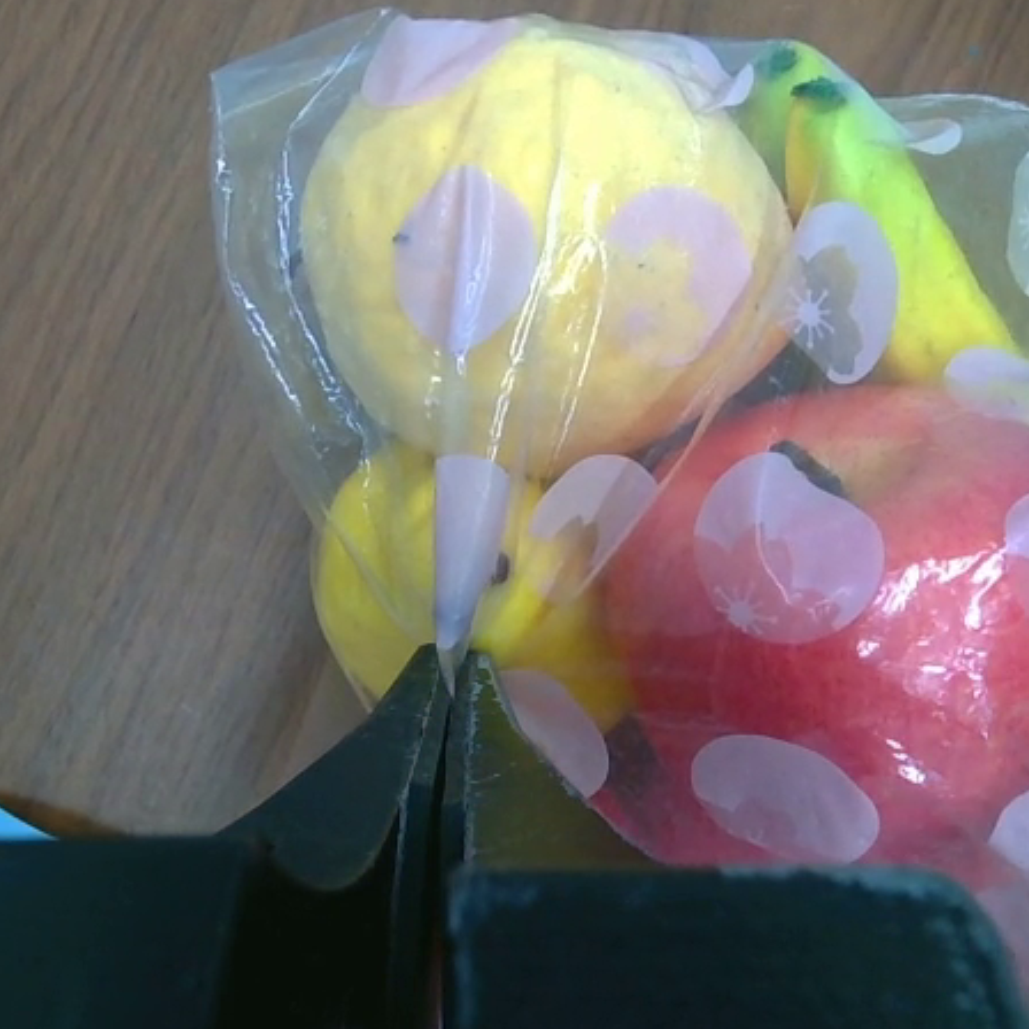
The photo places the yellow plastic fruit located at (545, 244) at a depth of 5.4 inches.
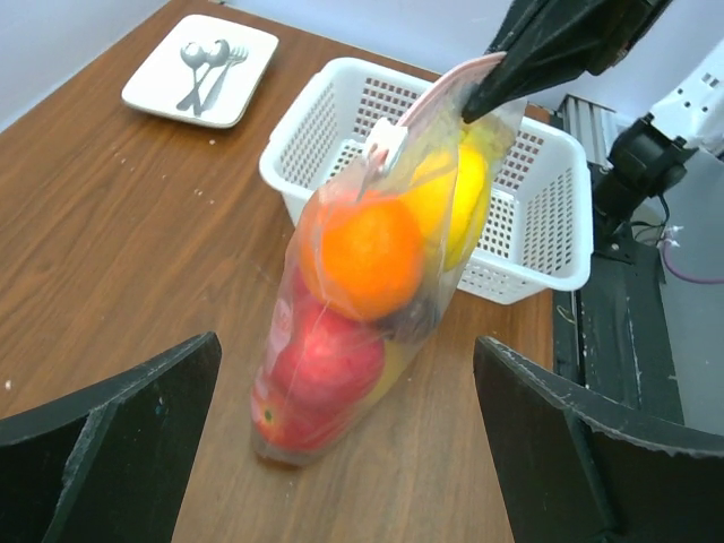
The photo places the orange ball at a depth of 8.9 inches.
